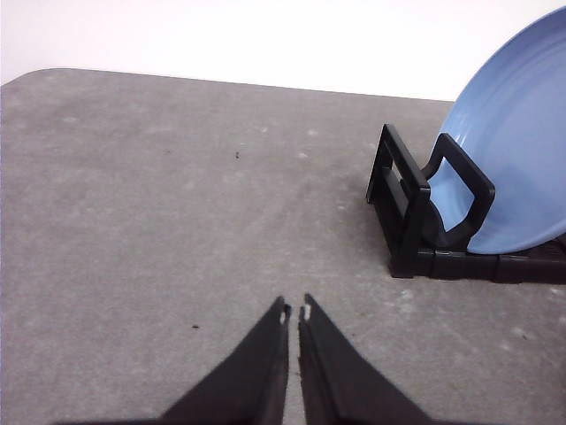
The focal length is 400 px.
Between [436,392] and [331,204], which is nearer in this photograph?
[436,392]

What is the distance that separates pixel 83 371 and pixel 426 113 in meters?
0.599

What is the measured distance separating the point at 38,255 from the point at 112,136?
0.216 metres

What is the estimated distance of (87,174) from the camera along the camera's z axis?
0.396 meters

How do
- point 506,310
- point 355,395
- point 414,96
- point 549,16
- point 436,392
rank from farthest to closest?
1. point 414,96
2. point 549,16
3. point 506,310
4. point 436,392
5. point 355,395

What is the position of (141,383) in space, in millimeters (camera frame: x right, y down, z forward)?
(-83, 93, 218)

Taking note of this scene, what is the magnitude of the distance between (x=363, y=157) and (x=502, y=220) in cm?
20.4

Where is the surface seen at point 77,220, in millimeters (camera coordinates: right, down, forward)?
(-180, 7, 334)

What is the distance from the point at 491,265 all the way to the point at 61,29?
2.326 feet

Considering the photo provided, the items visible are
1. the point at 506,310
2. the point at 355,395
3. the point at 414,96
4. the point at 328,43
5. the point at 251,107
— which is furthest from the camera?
the point at 414,96

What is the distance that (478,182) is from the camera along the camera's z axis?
297 mm

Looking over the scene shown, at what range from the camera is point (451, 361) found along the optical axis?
25.1 centimetres

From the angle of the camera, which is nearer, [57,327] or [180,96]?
[57,327]

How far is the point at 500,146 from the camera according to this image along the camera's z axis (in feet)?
1.159

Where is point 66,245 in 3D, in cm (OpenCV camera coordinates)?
(-17.3, 2.6, 30.7)

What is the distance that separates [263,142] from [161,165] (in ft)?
0.430

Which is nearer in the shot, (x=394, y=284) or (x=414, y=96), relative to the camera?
(x=394, y=284)

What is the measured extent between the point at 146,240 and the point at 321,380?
0.269m

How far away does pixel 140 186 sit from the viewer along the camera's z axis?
387 mm

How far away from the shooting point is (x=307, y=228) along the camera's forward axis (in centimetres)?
35.4

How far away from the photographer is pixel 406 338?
263 mm

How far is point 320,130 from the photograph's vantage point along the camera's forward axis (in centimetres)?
55.1

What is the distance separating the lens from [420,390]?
232 millimetres
